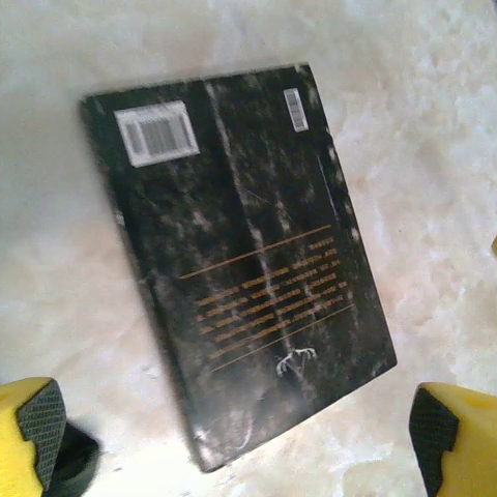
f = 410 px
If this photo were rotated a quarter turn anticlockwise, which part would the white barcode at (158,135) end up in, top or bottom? Bottom
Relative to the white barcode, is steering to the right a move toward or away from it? Away from
